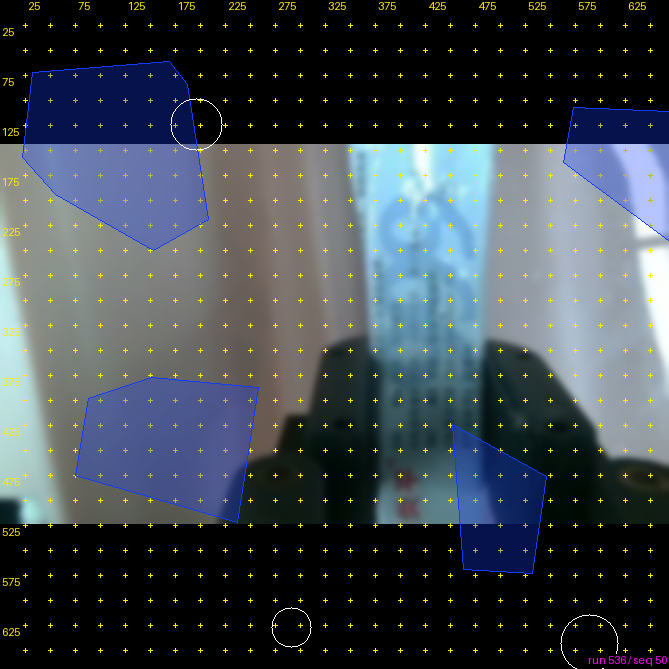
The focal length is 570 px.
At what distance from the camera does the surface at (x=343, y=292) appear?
About 18.3 cm.
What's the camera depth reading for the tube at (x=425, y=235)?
About 9.1 cm.
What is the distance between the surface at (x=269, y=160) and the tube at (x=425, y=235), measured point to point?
About 11.1 cm.
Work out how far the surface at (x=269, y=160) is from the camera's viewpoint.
About 18.8 cm.
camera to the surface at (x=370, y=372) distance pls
About 9.3 cm.
